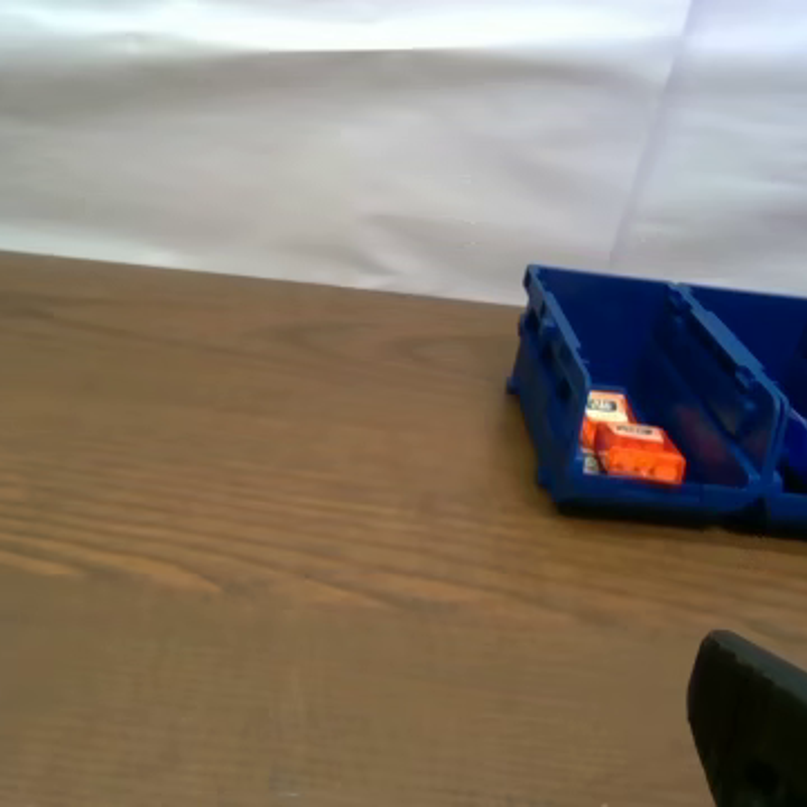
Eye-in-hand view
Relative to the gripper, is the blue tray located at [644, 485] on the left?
No
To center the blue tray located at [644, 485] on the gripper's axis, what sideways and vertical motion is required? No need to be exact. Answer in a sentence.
The alignment correction needed for the blue tray located at [644, 485] in the tool frame is 14 cm to the right and 12 cm down.
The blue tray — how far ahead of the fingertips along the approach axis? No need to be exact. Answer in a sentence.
The blue tray lies ahead of the gripper tips, along the gripper axis, by 25 cm.
